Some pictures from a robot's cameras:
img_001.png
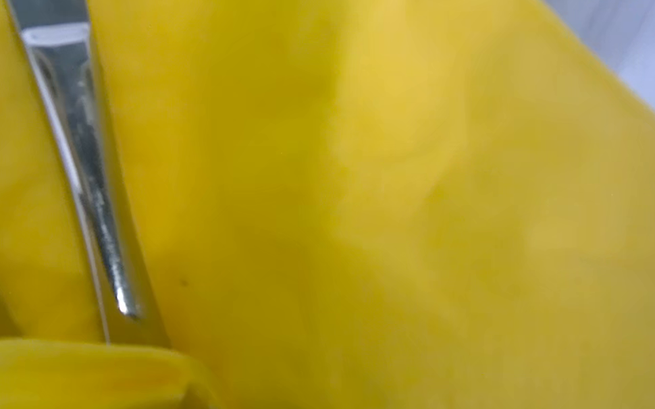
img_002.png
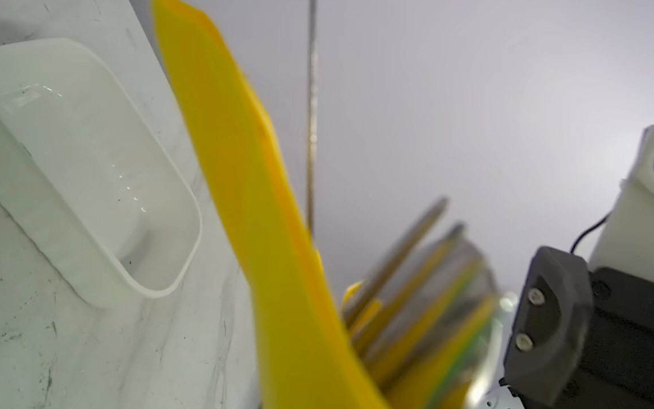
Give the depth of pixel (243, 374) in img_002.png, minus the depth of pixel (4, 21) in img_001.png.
19.6 inches
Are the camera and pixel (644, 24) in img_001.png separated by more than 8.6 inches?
yes
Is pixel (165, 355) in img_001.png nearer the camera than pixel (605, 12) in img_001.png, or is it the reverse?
pixel (165, 355) in img_001.png
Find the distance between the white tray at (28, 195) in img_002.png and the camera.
11.9 inches
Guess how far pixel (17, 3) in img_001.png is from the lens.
2.4 inches
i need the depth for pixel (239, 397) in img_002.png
20.9 inches
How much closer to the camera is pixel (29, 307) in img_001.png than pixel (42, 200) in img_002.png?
9.2 inches
